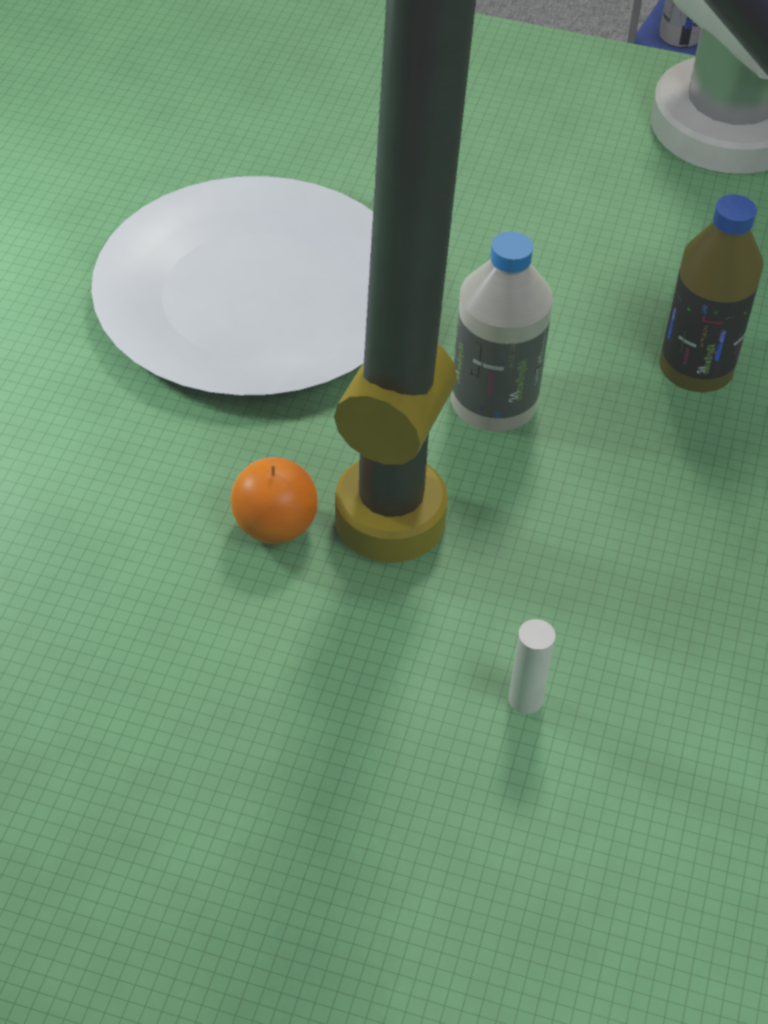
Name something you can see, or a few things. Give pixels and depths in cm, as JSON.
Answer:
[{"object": "bottle", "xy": [713, 299], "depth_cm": 122.3}, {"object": "cylinder", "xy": [531, 666], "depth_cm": 105.7}]

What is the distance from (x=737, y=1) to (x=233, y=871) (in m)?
0.60

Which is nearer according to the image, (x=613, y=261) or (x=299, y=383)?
(x=299, y=383)

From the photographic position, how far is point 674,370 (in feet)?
4.25

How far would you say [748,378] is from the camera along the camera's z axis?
1.31 m

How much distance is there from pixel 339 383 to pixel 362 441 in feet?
0.68

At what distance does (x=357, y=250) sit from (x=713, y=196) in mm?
333

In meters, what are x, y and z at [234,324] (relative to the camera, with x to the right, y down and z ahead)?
(-0.123, -0.154, 1.328)

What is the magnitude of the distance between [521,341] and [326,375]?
0.551 feet

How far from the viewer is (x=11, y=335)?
4.325 feet

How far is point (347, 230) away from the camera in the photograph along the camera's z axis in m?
1.39

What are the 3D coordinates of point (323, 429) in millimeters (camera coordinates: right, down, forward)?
(-47, -64, 1262)

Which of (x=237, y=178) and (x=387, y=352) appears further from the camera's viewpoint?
(x=237, y=178)

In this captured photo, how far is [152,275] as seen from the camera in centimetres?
135.8

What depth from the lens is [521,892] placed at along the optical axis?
1.02 m

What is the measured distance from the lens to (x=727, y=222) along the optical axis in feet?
3.89

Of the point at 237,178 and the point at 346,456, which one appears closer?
the point at 346,456

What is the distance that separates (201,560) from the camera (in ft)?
3.86
